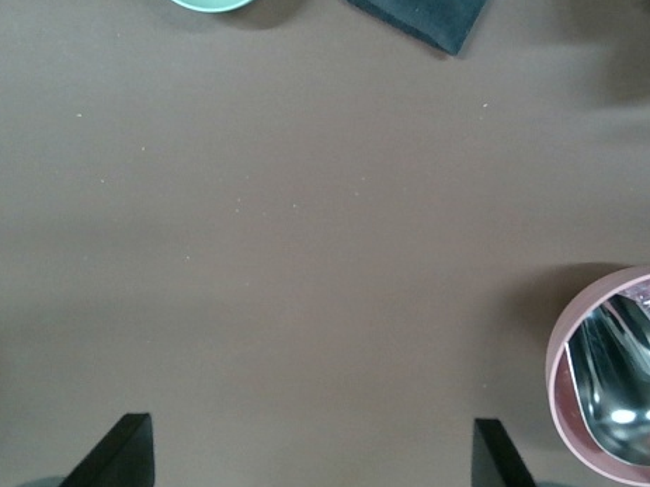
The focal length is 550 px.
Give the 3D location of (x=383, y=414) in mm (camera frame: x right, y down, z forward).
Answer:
(61, 177, 563)

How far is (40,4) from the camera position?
48.7 cm

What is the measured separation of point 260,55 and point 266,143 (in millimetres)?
78

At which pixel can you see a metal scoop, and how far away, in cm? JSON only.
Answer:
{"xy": [633, 393], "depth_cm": 44.8}

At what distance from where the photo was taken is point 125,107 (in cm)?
50.4

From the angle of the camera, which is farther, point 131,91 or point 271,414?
point 271,414

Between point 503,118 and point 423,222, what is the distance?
0.118 metres

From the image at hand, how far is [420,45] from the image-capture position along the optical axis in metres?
0.465

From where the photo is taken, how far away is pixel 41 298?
1.853ft

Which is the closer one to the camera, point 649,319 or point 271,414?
point 649,319

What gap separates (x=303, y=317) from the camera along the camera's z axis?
542 mm

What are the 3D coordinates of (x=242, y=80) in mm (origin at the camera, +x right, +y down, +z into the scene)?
(-74, -146, 487)

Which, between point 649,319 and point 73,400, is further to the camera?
point 73,400

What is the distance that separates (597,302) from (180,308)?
0.385 meters

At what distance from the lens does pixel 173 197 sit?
52.2cm

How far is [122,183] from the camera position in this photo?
52.4 cm

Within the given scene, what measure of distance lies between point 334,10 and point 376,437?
0.420 meters

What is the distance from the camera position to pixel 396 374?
54.9cm
